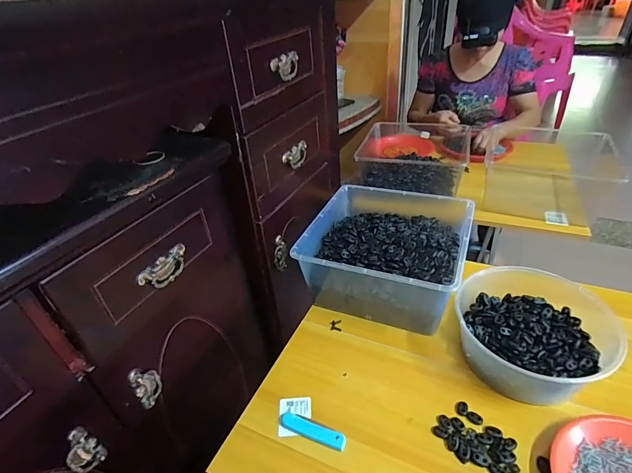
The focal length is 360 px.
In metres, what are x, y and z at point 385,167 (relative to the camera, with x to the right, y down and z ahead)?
(0.218, -0.216, 1.136)

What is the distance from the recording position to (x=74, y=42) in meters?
0.363

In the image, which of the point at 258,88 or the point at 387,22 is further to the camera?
the point at 387,22

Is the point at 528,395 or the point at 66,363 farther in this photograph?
the point at 528,395

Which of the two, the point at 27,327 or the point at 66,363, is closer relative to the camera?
the point at 27,327

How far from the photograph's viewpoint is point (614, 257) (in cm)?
165.2

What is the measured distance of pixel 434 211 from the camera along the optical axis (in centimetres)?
83.1

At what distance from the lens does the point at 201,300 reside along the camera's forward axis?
0.758m

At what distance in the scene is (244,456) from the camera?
52.5 centimetres

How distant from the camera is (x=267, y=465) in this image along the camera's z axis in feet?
1.723

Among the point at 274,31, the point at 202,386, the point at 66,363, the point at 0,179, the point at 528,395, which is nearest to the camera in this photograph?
the point at 0,179

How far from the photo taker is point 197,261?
0.616 m

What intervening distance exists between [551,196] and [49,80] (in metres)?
1.159

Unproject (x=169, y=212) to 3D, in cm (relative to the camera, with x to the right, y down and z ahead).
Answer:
(-24.2, -4.0, 60.2)

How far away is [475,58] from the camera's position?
137.8cm

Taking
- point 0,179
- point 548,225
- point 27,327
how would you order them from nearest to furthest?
point 0,179
point 27,327
point 548,225

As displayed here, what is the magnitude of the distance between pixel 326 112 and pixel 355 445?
2.247ft

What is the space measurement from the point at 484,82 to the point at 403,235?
39.50 inches

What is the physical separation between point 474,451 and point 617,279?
1.623 meters

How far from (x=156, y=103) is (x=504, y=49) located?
57.06 inches

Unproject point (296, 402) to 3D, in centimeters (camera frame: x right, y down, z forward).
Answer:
(-3.2, 26.6, 58.0)

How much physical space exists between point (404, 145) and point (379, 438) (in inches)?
45.32

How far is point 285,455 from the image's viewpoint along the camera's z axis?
53.3 cm
